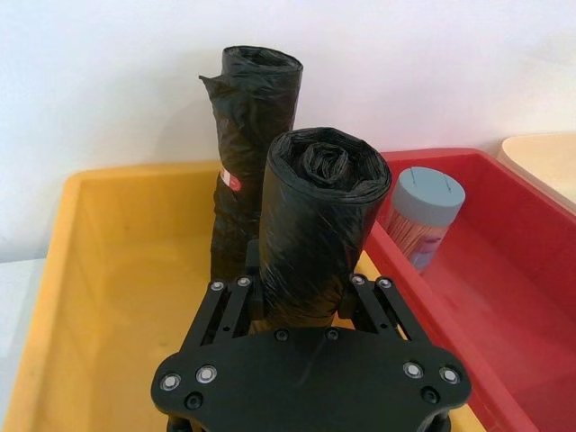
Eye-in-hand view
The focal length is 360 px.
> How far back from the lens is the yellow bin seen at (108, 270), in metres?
It's about 0.274 m away.
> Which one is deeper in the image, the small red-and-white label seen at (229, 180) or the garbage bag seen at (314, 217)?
My answer is the small red-and-white label.
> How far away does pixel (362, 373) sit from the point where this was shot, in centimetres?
Maybe 10.0 cm.
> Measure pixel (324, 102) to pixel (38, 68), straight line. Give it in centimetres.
About 19.4 cm.
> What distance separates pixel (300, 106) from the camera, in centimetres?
It's roughly 28.1 cm from the lens.
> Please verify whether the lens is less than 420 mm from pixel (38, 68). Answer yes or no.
yes
